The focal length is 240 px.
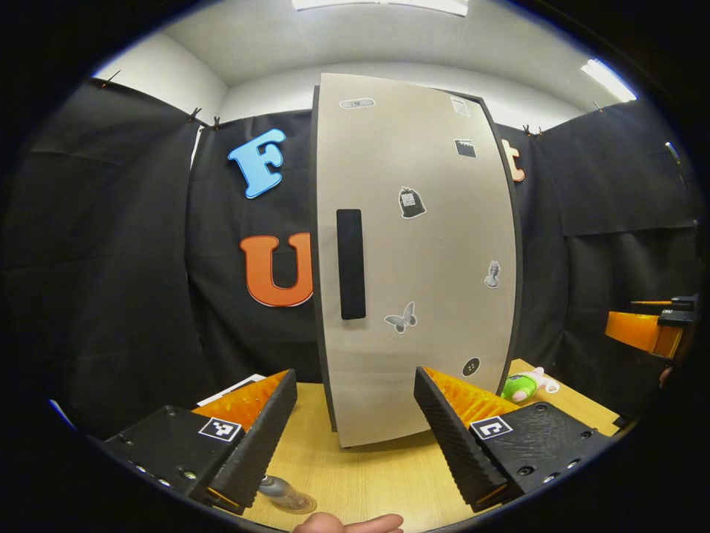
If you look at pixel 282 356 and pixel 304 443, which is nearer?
pixel 304 443

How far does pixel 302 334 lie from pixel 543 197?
50.55 inches

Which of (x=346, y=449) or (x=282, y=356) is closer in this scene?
(x=346, y=449)

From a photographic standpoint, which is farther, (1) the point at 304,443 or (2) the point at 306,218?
(2) the point at 306,218

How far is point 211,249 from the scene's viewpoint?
79.1 cm

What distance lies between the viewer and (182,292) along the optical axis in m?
0.712

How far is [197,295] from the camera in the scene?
2.560 feet

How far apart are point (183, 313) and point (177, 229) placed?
361 millimetres

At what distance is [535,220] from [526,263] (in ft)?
0.772

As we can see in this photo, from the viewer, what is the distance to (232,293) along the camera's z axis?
801 millimetres

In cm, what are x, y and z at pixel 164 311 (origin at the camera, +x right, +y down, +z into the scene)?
(-68.4, 17.8, 63.2)

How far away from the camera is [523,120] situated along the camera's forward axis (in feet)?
2.689

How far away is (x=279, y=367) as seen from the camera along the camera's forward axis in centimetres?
79.4

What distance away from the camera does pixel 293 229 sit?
82.9cm

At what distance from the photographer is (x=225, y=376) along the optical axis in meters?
0.794

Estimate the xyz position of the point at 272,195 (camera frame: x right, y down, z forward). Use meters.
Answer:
(-0.319, -0.310, 0.840)

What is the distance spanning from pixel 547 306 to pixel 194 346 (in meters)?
1.557

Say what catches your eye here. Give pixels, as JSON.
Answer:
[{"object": "small grey bottle", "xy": [274, 488]}, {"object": "tall grey cabinet", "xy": [421, 281]}, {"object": "black handle", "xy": [350, 263]}, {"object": "round brown coaster", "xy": [297, 505]}]
